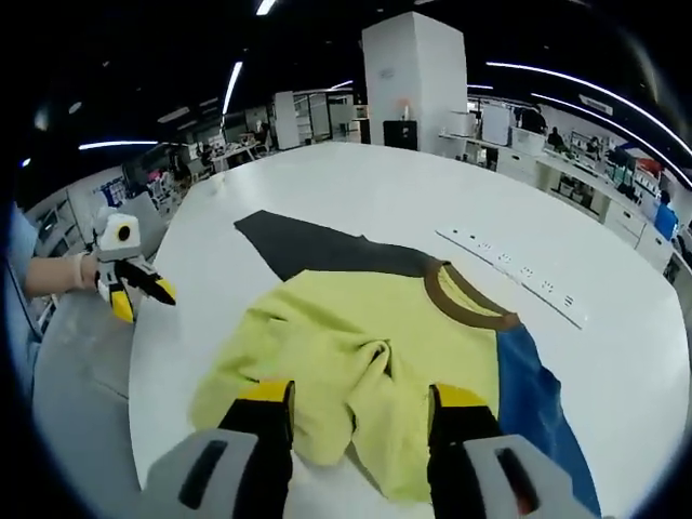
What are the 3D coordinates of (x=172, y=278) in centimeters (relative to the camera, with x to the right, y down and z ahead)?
(-37.3, 0.2, 34.7)

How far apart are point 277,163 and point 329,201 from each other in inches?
30.59

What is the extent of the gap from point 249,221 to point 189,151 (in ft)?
20.708

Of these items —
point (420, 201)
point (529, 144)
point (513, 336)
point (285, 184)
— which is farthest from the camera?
point (529, 144)

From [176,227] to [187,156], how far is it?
19.763 ft

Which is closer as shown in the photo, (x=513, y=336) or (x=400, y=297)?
(x=513, y=336)

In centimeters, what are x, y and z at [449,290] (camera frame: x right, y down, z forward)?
(11.1, 1.6, 26.2)

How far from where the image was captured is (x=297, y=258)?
1.139ft

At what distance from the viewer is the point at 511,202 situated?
0.489 metres

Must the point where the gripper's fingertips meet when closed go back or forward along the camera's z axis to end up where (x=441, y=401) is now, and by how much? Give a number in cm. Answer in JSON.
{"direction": "back", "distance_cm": 4.7}

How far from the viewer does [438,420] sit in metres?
0.071

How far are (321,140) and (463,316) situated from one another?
654.5cm

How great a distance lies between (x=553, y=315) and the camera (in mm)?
217

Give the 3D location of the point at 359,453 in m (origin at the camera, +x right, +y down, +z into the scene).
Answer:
(0.001, 0.130, 0.131)

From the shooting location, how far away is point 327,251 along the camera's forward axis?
1.161ft

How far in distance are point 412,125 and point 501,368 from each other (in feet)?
8.794

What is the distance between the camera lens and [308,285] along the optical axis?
0.277 m

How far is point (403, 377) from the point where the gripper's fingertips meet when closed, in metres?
0.075

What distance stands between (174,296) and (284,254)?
0.625 feet

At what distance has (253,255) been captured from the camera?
0.372 meters

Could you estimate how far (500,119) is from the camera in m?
1.429

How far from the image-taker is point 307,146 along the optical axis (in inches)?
59.64

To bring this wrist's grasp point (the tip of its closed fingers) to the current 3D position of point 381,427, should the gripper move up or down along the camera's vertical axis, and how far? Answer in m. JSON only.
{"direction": "down", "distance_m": 0.059}

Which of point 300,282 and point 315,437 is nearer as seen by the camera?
point 315,437

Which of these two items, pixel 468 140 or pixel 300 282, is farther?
pixel 468 140

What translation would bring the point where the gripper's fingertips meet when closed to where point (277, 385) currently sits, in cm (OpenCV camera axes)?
(-4.9, -0.5, -3.4)

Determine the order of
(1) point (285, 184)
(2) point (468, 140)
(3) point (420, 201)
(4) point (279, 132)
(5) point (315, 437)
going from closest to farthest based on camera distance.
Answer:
(5) point (315, 437) < (3) point (420, 201) < (1) point (285, 184) < (2) point (468, 140) < (4) point (279, 132)
